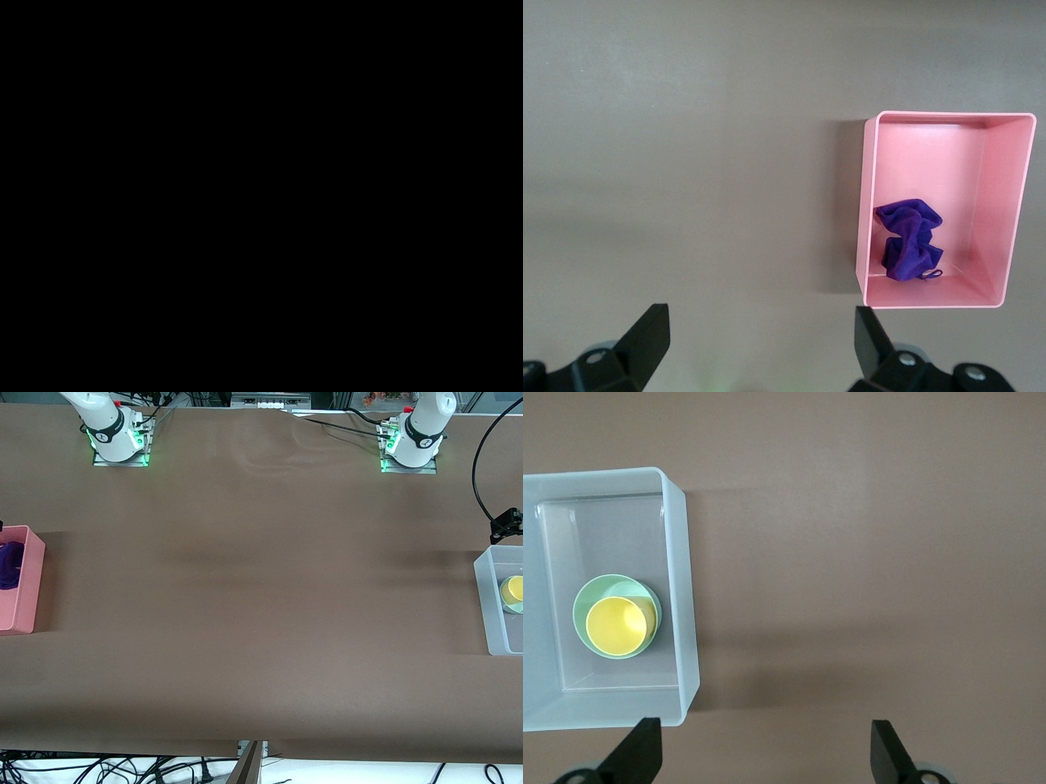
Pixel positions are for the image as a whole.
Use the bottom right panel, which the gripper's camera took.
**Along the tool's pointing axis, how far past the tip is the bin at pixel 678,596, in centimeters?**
Approx. 28.7 cm.

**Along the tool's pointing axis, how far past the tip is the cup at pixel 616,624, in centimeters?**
Approx. 31.6 cm.

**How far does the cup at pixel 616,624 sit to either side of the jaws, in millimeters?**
Probably 226 mm left.

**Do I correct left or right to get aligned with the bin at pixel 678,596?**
Left.

